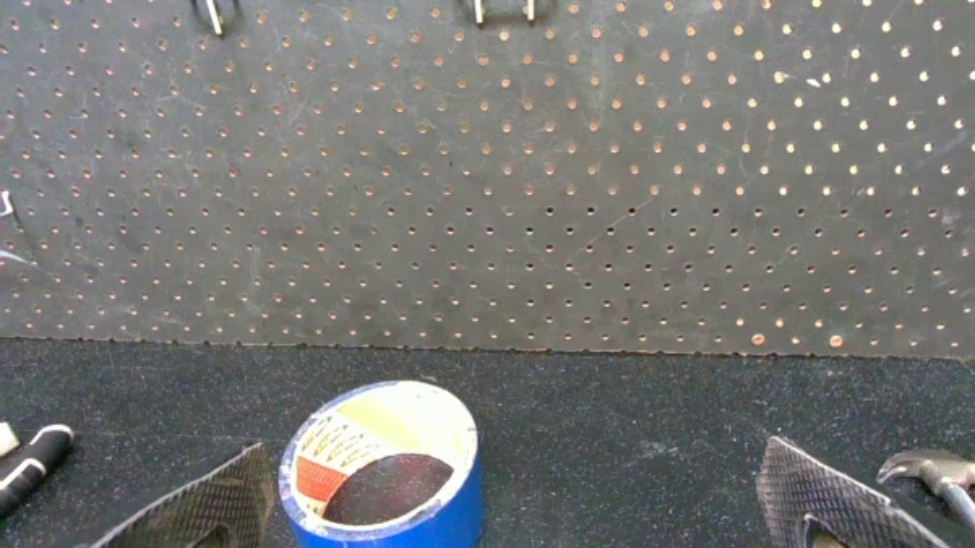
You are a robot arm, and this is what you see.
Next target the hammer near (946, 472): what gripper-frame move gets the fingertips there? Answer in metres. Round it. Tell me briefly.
Looks like 0.21 meters right, 0.13 meters down and 0.12 meters forward.
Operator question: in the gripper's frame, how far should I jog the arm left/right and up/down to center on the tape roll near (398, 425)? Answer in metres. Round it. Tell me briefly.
Shift 0.07 meters left and 0.13 meters down.
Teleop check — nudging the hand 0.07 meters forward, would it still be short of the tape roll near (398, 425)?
Yes
